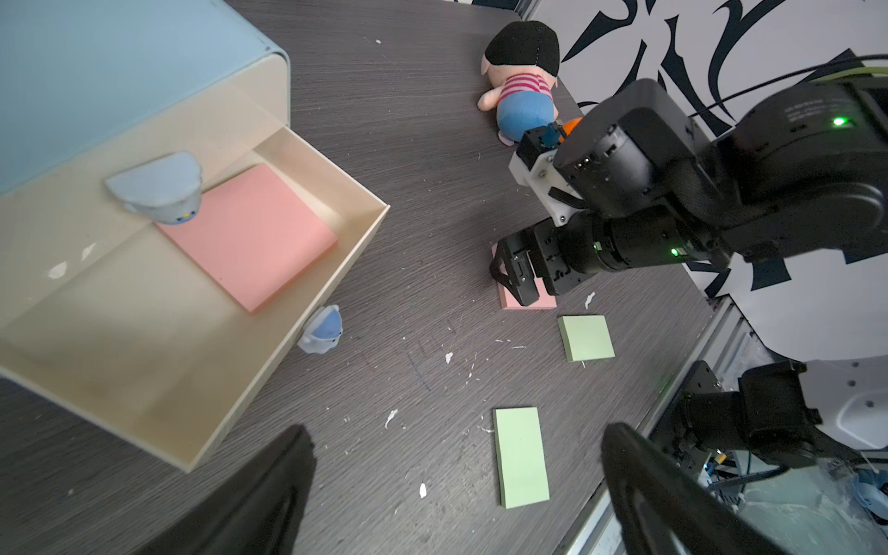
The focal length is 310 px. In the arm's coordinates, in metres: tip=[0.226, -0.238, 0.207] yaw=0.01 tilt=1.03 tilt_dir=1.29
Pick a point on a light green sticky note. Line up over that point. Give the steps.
Light green sticky note: pixel (522, 478)
Going straight down, the gripper lands at: (350, 444)
Error right in the picture ≈ 0.162 m
Error up in the picture ≈ -0.028 m
Picture right, in the arm's axes = (cos(yaw), sin(yaw)) = (cos(0.01), sin(0.01)) = (1.000, 0.010)
Picture up, in the arm's axes = (-sin(yaw), cos(yaw)) = (-0.010, 1.000)
Move = error right × picture right + error up × picture up = 0.162 × (1.000, 0.010) + (-0.028) × (-0.010, 1.000) = (0.162, -0.026) m
New position = tip + move = (0.226, -0.238) + (0.162, -0.026) = (0.388, -0.264) m
Distance to move = √(0.162² + (-0.026)²) = 0.164 m
Already lined up (within 0.02 m)? 0.164 ≥ 0.02, so no
